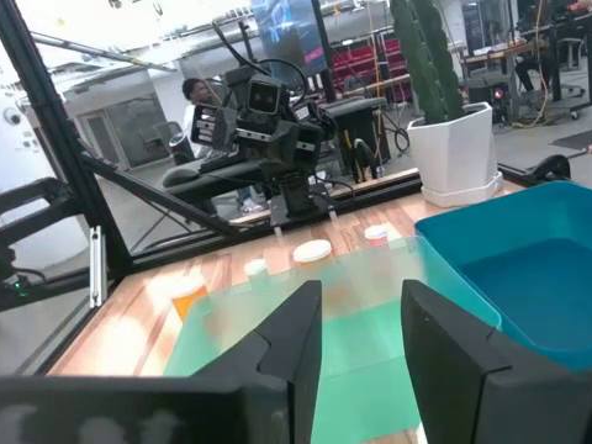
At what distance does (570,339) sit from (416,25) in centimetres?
50.6

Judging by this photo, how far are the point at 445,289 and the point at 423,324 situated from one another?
28.8 centimetres

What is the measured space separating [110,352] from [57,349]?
11.1 cm

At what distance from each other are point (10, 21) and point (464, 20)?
164.63 inches

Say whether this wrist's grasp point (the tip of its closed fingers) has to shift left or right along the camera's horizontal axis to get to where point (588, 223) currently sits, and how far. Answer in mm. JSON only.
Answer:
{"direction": "right", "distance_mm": 304}

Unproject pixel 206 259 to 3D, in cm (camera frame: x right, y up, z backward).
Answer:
(-17.1, -7.2, -77.7)

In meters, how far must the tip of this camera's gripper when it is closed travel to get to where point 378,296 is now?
0.373

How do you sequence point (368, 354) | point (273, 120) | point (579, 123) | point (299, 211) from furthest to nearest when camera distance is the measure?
point (579, 123), point (299, 211), point (273, 120), point (368, 354)

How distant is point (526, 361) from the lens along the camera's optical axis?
0.060 meters

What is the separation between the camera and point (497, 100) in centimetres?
392.5

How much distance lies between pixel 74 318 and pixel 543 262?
698 millimetres

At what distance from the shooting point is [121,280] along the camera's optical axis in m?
0.814

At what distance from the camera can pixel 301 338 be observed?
0.237 ft

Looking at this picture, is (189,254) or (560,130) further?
(560,130)

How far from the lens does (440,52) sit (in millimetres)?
637

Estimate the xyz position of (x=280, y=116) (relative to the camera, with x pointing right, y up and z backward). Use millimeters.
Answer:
(-23, 158, -605)

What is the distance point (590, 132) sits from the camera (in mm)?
3065

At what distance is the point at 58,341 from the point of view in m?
0.627

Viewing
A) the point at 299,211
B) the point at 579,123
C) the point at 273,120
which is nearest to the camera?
the point at 273,120

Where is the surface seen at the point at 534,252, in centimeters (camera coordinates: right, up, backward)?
(28.5, -3.6, -46.4)

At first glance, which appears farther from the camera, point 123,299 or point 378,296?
point 123,299

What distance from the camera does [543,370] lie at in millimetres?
56

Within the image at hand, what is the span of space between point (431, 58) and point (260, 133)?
0.996 feet

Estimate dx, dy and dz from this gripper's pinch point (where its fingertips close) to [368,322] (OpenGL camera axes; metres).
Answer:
(0.065, -0.092, -0.331)

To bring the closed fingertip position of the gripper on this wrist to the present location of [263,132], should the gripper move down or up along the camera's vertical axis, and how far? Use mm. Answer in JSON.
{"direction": "up", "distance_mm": 149}

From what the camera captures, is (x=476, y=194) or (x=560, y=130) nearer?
(x=476, y=194)

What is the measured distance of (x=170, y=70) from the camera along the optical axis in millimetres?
3461
